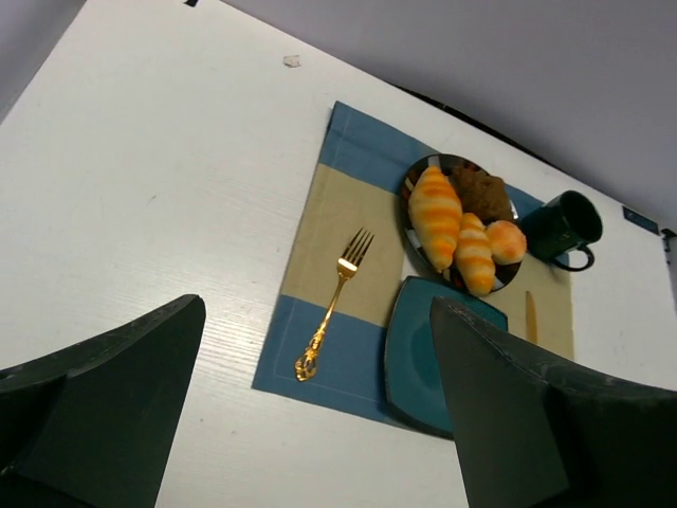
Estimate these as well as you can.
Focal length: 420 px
### Is the teal square plate at pixel (415, 392) sitting left or right of the fingertips? Return JSON.
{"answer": "right"}

### Checking: how far is the gold fork at pixel (351, 258) from my camera right now, in millimetres? No need to be exact. Return JSON.
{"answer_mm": 537}

### sideways move needed to align with the gold fork at pixel (351, 258), in millimetres? No need to be exact. Return JSON. Count right as positive.
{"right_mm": 31}

### Would the gripper still be short of the teal square plate at pixel (415, 392) after advancing 60 millimeters in the direction it points? Return JSON.
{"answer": true}

